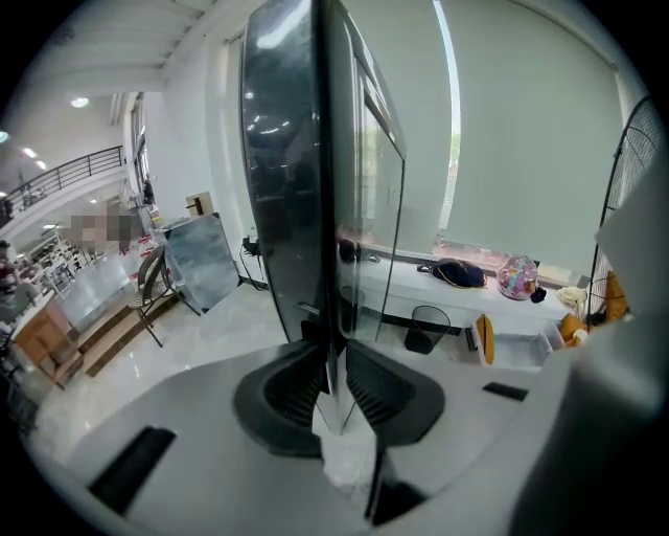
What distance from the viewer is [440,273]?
0.859m

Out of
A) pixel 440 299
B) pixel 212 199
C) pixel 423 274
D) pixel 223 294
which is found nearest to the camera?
pixel 440 299

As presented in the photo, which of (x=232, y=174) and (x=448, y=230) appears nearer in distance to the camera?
(x=448, y=230)

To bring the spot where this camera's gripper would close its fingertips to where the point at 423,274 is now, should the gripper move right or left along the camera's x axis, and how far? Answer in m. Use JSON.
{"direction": "right", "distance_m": 0.569}

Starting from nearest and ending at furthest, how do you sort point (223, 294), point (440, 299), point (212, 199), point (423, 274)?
point (440, 299), point (423, 274), point (212, 199), point (223, 294)

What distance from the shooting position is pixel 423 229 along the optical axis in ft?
2.951

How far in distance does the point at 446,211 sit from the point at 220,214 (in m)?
1.741

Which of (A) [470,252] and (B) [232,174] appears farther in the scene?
(B) [232,174]

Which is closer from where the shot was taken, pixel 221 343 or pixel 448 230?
pixel 448 230

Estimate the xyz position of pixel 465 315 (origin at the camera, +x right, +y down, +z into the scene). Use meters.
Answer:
(0.833, 0.327, 0.812)

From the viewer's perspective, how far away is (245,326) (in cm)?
110.7

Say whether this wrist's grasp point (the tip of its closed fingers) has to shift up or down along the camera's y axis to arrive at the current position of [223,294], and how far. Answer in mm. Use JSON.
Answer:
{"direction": "down", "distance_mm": 247}

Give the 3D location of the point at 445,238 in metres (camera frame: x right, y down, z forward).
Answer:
(0.697, -0.167, 0.867)

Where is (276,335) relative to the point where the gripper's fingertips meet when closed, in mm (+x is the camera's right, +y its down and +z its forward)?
(-434, 461, 936)

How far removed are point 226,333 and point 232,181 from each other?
4.339 feet

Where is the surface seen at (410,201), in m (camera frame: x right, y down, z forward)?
(0.447, -0.377, 0.851)

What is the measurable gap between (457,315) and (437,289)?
25.4 centimetres

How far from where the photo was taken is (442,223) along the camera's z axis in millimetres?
837

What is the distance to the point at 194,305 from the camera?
1121mm

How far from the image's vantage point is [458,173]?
0.665m

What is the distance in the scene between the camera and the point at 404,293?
91.0 centimetres

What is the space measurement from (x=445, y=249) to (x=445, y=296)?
0.321m

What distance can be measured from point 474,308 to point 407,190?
83.2 cm

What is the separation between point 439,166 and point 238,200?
1598mm

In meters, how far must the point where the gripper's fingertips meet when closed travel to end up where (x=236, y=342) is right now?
1.240

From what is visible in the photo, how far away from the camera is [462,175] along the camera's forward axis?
66.0 centimetres

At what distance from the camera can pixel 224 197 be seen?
1.184 meters
